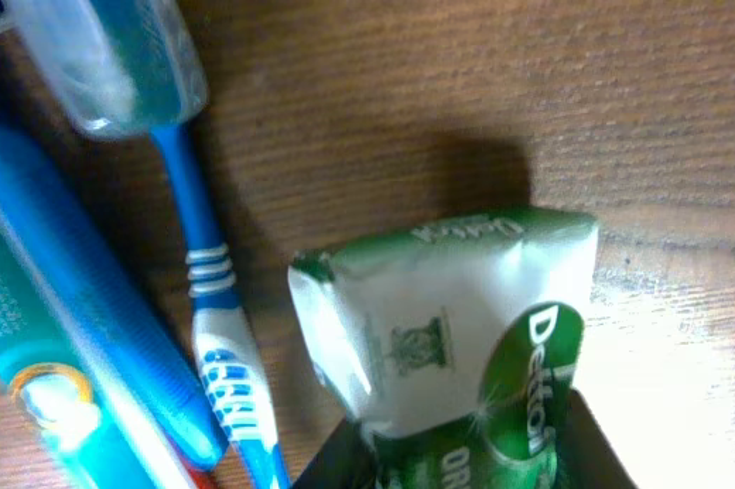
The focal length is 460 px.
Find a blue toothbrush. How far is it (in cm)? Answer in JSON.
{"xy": [228, 358], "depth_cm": 10.2}
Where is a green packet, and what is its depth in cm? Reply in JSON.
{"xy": [441, 305], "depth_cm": 6.4}
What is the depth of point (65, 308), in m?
0.096
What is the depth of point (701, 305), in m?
0.114
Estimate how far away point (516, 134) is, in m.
0.102
